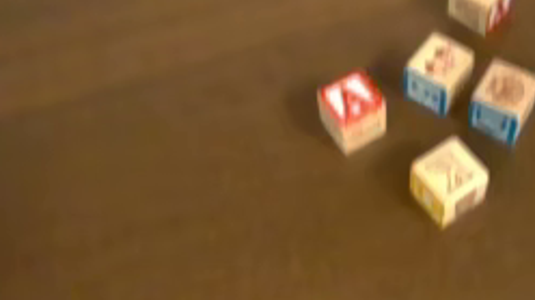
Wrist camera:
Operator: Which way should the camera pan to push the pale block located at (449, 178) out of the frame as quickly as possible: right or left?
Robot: Left
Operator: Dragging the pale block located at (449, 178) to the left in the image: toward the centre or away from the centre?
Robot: Toward the centre
